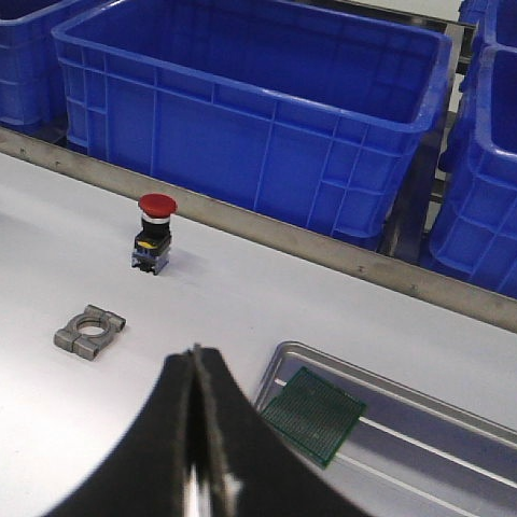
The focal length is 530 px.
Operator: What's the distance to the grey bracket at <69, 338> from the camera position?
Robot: around 437 millimeters
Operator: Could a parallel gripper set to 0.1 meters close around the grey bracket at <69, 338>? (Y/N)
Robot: Y
